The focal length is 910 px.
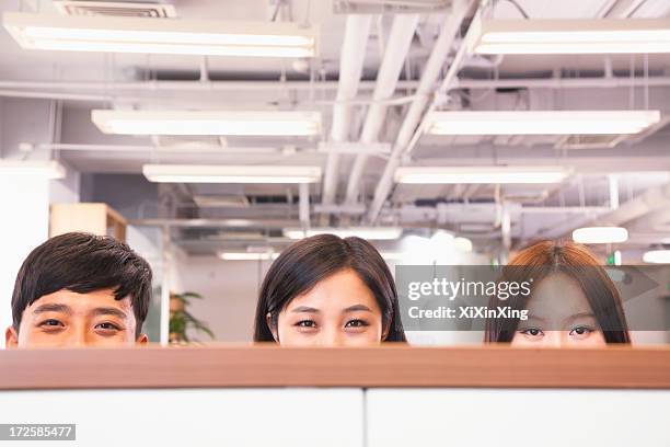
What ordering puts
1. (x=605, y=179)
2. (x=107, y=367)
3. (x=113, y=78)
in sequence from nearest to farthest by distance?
(x=107, y=367), (x=113, y=78), (x=605, y=179)

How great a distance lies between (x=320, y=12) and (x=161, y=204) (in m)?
3.84

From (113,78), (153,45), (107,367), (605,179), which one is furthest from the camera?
(605,179)

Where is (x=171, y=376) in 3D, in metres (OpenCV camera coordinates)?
(-0.16, 0.15, 0.88)

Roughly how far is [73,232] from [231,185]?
23.1 ft

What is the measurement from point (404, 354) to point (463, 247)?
166 cm

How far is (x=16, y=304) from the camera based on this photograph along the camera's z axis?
5.29 feet

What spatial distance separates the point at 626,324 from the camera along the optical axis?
107 centimetres

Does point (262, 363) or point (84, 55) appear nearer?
point (262, 363)

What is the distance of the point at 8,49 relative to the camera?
6141 millimetres

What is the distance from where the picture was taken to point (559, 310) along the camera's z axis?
42.3 inches

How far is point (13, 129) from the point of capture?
23.0 feet

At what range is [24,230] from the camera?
6852mm

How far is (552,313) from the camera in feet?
3.48

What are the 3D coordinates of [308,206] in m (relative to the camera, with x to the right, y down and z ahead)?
(-0.28, -0.18, 9.40)

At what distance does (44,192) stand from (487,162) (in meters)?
3.58

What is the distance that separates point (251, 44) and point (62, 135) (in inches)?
174

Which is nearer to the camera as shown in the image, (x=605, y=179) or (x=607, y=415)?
(x=607, y=415)

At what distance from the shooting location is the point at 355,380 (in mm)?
886

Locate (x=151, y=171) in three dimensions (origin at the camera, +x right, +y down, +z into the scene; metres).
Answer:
(-1.18, -0.33, 5.82)

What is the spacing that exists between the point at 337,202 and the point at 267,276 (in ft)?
26.9

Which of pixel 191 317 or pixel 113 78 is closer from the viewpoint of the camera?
pixel 113 78

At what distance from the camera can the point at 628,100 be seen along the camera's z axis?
270 inches
